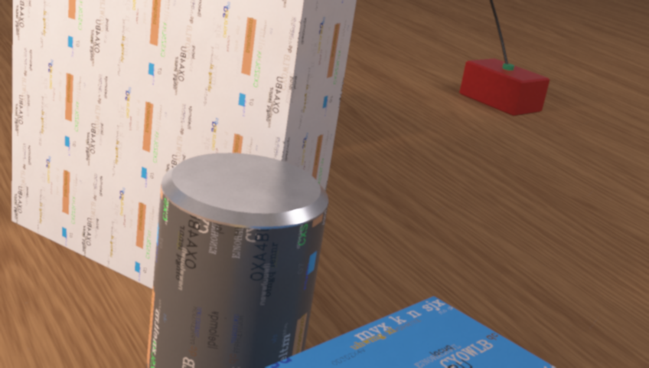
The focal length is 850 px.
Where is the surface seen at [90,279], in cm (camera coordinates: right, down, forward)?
(-13.5, 5.5, 49.0)

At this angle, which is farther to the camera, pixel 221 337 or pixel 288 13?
pixel 288 13

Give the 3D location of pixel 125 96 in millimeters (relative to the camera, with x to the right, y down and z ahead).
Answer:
(-108, -48, 460)

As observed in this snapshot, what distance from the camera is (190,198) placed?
1.146 feet

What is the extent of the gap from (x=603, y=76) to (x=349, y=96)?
1.501 ft

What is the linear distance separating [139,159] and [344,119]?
388 millimetres

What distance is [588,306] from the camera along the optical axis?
0.549 m

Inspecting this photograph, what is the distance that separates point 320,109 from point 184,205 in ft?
0.369

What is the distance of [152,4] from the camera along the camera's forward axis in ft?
1.422

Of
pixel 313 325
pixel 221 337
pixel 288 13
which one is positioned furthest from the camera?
pixel 313 325

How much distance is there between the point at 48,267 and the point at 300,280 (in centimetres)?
19.7

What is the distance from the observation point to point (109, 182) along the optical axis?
48.4cm

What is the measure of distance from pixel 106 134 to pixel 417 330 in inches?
8.52

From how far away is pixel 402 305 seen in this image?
1.689 feet

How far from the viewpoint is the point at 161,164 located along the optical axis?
459mm

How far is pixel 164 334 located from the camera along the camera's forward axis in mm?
375

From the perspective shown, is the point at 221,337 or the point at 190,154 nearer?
the point at 221,337

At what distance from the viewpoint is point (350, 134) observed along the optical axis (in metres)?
0.794

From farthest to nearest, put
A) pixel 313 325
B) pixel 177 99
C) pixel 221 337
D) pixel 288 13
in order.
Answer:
pixel 313 325, pixel 177 99, pixel 288 13, pixel 221 337

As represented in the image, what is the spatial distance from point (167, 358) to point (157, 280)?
0.035 meters

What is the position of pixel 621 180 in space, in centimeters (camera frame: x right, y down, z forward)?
(27.6, -0.3, 78.7)

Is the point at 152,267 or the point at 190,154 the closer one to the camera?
the point at 190,154

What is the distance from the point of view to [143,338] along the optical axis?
17.46 inches
